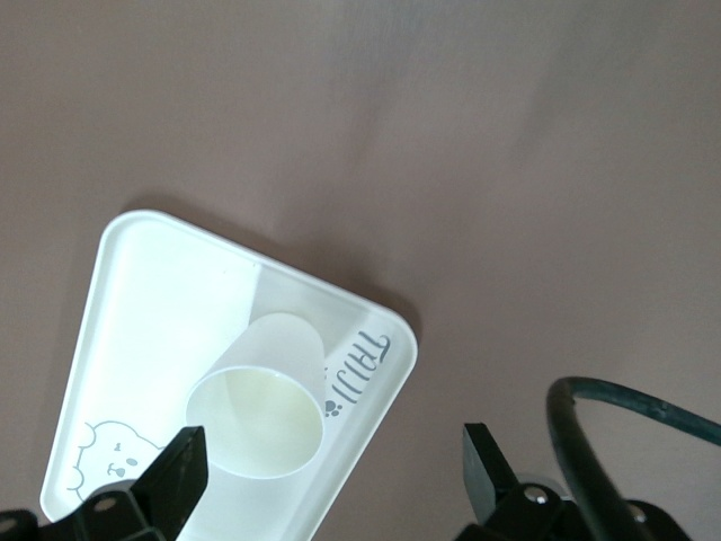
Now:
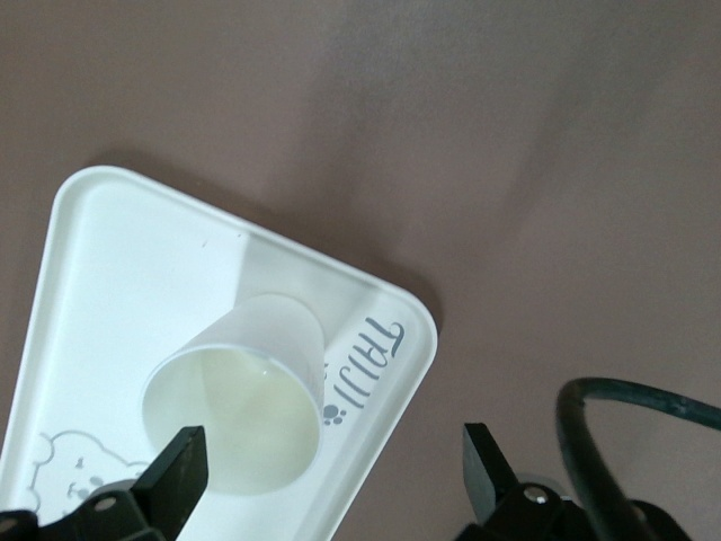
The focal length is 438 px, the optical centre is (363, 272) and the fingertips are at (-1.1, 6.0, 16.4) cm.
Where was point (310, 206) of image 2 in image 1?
[312, 241]
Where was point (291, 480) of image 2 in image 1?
[299, 465]
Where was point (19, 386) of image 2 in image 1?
[69, 387]
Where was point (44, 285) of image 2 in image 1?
[90, 311]
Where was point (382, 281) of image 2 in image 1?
[371, 303]
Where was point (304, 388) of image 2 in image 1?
[307, 393]
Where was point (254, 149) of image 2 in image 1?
[266, 194]
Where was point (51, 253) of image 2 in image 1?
[97, 284]
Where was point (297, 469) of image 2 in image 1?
[304, 456]
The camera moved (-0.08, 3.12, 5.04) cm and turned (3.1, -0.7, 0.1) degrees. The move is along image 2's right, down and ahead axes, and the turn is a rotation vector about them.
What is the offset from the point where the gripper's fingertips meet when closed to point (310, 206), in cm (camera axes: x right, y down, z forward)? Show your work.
Same point in image 1: (312, 241)
Lens distortion: small
Corrected for the turn = (312, 241) rotated by (-3.1, 0.7, -0.1) degrees = (317, 265)
Parallax in y = 265 - 206 = 59 px
Pixels from centre = 265 - 272 = -7 px
Depth = (focal length × move down - pixels from centre × move ahead) / parallax = (438 × 3.12 - (-7) × 5.04) / 59 = (1366.56 - (-35.28)) / 59 = 1401.84 / 59 = 23.8 cm
Right of the camera = (x - centre x) × depth / focal length = (310 - 363) × 23.8 / 438 = -2.9 cm
Down from the camera = (y - centre y) × depth / focal length = (206 - 272) × 23.8 / 438 = -3.6 cm
Offset = (right, down, depth) - fingertips = (-2.9, -3.6, 23.8) - (-1.1, 6.0, 16.4) = (-1.8, -9.6, 7.4) cm
Between the fingers? no
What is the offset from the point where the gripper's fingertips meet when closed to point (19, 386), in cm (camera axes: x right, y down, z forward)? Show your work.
Same point in image 1: (69, 387)
Lens distortion: small
Corrected for the turn = (69, 387) rotated by (-3.1, 0.7, -0.1) degrees = (72, 412)
Parallax in x = 72 - 19 = 53 px
Pixels from centre = 72 - 363 = -291 px
Depth = (focal length × move right - pixels from centre × move ahead) / parallax = (438 × (-0.08) - (-291) × 5.04) / 53 = (-35.04 - (-1466.64)) / 53 = 1431.6 / 53 = 27.0 cm
Right of the camera ≈ -21.4 cm
Down from the camera ≈ 7.1 cm
Offset = (right, down, depth) - fingertips = (-21.4, 7.1, 27.0) - (-1.1, 6.0, 16.4) = (-20.3, 1.1, 10.6) cm
Between the fingers? no
